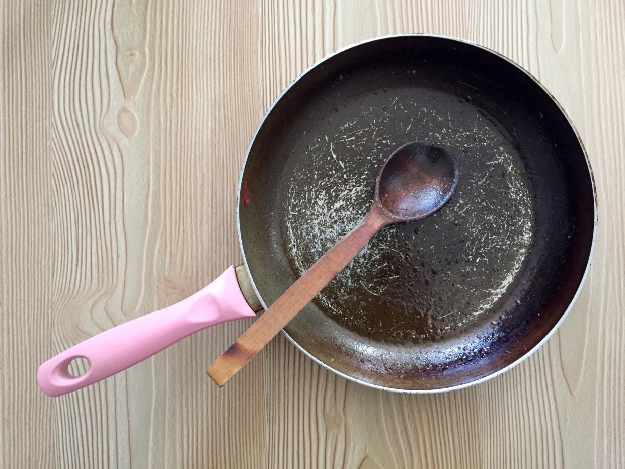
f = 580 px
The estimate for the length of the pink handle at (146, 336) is 14.9 centimetres.
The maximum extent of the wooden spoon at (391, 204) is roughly 24.7 centimetres.
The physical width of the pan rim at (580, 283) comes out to 26.1 centimetres.
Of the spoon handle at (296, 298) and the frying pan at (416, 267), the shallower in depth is the spoon handle.
